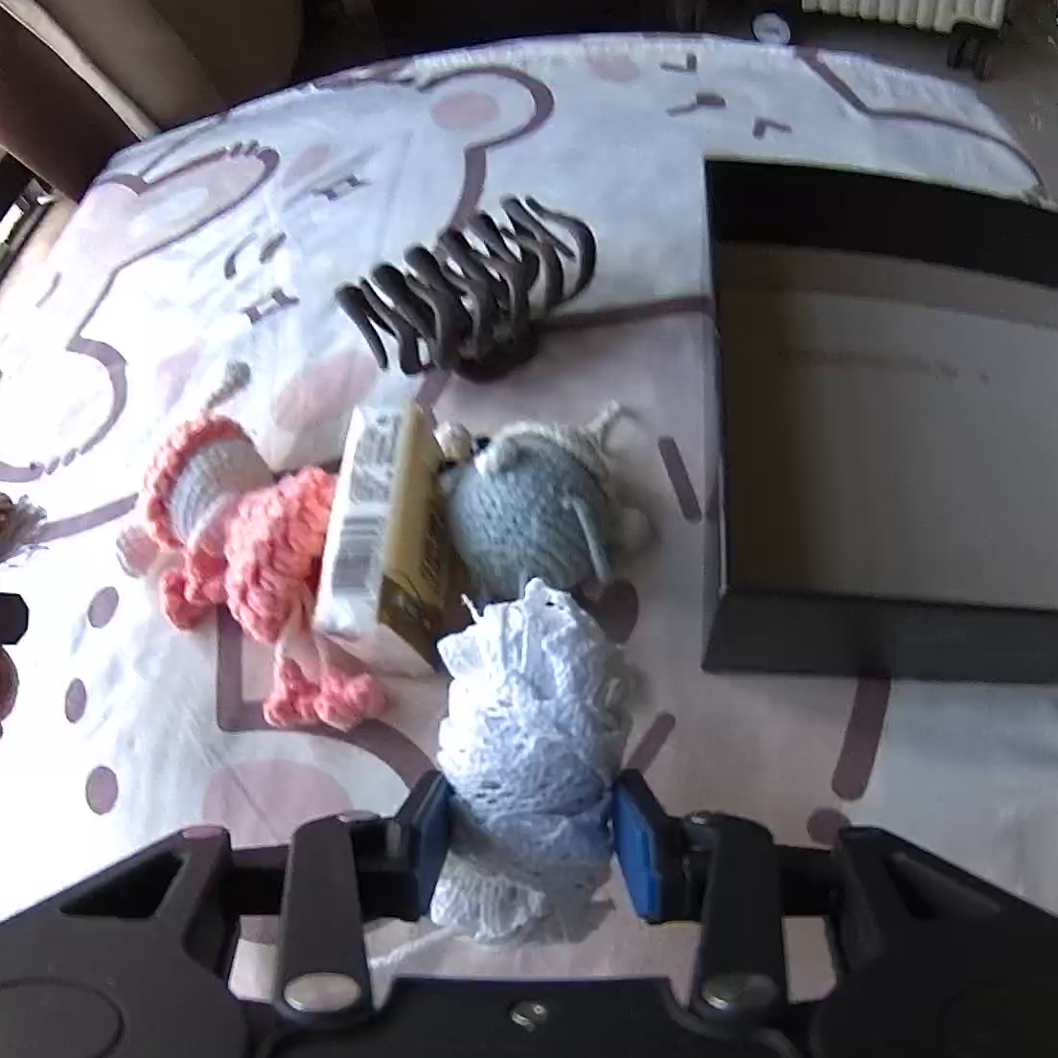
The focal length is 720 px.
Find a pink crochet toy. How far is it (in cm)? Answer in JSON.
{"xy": [247, 537], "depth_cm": 22.7}
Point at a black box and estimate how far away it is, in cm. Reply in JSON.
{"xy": [977, 463], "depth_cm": 23.8}
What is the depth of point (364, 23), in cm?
62.5
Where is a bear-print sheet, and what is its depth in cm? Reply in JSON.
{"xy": [211, 251], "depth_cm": 36.3}
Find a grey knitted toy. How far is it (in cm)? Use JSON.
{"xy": [535, 506], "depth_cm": 20.9}
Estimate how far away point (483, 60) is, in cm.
38.3
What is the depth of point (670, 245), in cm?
30.0
